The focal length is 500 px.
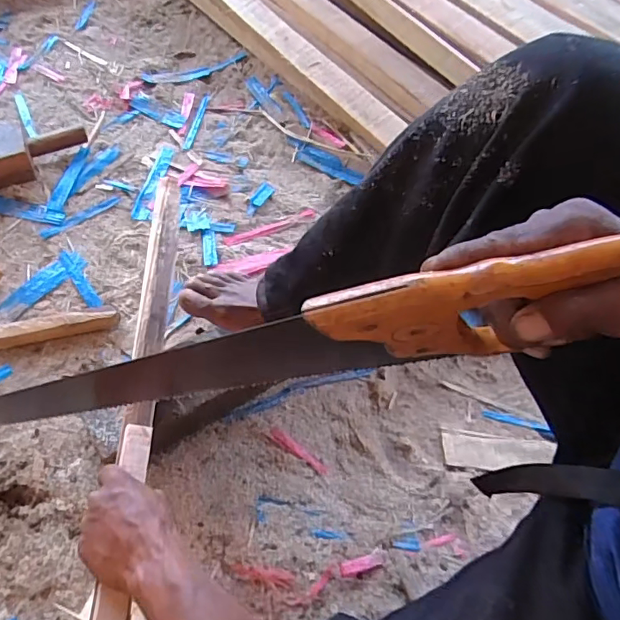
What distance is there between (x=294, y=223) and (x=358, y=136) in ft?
0.792

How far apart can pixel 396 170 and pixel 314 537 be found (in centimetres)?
46.6

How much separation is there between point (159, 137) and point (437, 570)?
33.66 inches

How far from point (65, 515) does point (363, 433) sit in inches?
15.84

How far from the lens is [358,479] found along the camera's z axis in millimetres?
724

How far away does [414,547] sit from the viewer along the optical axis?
0.697 m

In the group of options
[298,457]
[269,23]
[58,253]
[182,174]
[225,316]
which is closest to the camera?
[225,316]

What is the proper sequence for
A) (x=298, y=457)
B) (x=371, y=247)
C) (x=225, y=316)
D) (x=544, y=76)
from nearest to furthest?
(x=544, y=76) < (x=371, y=247) < (x=225, y=316) < (x=298, y=457)

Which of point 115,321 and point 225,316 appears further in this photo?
point 115,321

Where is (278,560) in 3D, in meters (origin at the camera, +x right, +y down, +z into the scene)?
(-0.047, 0.284, 0.638)

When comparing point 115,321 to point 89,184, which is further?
point 89,184

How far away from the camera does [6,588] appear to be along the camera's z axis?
22.34 inches

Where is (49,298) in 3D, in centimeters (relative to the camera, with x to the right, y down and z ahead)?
(-42.2, -1.8, 74.8)

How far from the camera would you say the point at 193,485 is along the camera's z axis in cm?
66.3

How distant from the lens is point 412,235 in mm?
434

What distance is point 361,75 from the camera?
98.8cm

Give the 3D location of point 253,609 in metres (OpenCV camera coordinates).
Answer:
(-0.073, 0.330, 0.620)

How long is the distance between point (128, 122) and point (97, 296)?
0.446m

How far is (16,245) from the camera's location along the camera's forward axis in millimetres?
789

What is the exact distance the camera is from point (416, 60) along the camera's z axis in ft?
3.261

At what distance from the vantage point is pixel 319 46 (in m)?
1.023

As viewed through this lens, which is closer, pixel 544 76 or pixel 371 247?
pixel 544 76

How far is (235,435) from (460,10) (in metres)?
0.948
